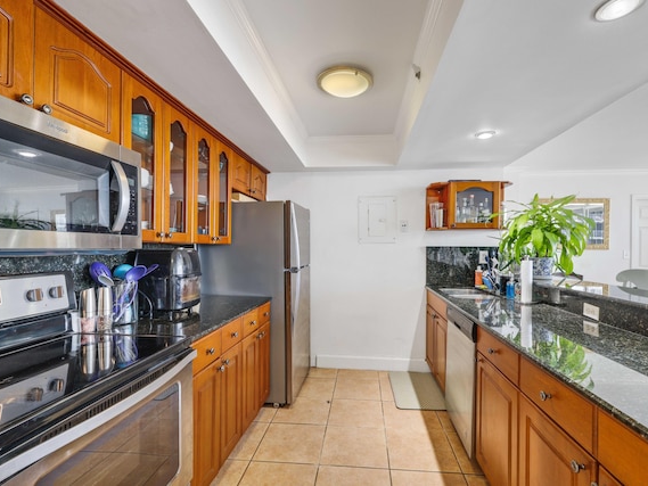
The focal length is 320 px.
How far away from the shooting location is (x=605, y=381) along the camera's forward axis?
0.92 meters

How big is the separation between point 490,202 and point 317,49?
228 cm

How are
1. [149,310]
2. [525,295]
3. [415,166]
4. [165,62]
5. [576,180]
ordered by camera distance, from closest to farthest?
[165,62] < [149,310] < [525,295] < [415,166] < [576,180]

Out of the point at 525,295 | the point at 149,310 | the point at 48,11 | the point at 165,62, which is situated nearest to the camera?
the point at 48,11

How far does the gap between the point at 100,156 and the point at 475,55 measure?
1.56 m

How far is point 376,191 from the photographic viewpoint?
3.34 m

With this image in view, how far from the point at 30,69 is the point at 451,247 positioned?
3.25m

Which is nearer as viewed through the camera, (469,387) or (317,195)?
(469,387)

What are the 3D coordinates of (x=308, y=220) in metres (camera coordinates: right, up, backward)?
(-0.15, 0.22, -3.10)

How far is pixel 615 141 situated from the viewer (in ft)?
10.6

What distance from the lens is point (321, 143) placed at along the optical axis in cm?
319

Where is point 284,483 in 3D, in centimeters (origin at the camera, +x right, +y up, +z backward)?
(-22, -132, -174)

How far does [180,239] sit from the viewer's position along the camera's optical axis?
1.86 meters

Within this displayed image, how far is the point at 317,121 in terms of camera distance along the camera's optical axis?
9.20 feet

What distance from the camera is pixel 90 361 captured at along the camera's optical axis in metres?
1.03

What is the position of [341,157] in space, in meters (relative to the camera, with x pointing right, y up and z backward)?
(0.17, 0.86, -3.17)

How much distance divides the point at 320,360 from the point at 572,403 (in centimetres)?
265

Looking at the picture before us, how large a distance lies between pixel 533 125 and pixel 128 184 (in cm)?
241

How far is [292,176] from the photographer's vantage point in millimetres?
3434

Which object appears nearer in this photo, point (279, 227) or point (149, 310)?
point (149, 310)

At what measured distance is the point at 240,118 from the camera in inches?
79.0

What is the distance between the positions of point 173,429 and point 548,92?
2.36 meters
